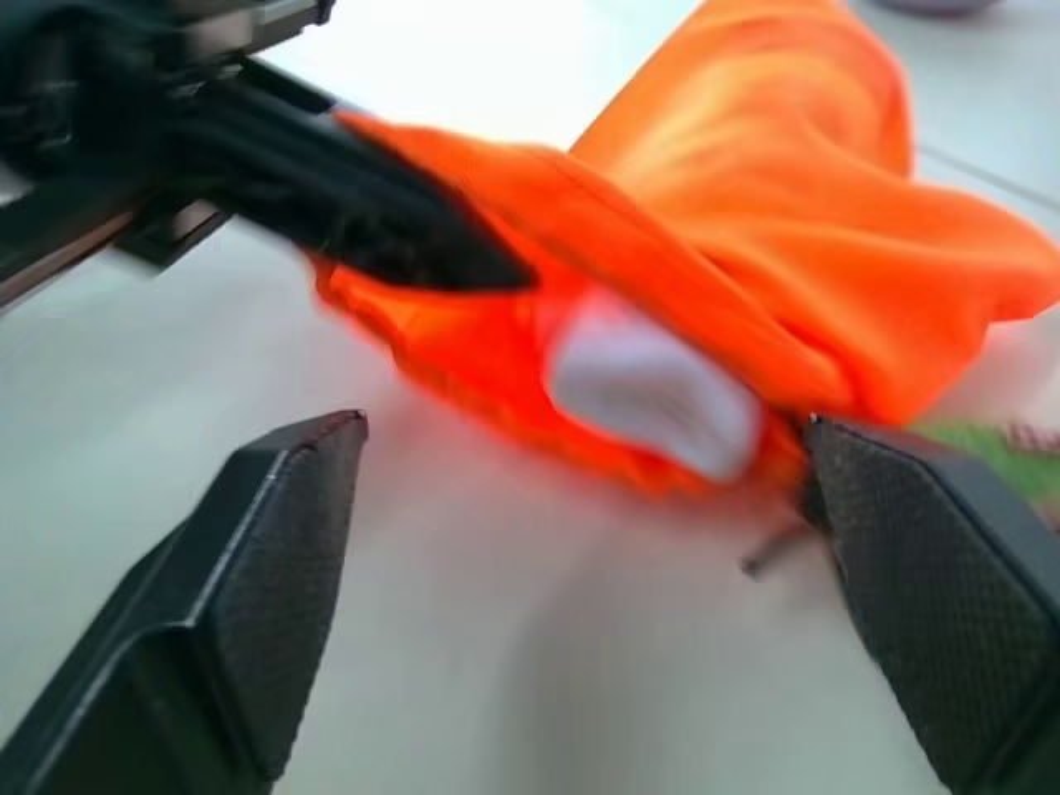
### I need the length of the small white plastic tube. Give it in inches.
1.7 in

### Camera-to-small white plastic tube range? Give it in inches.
4.7 in

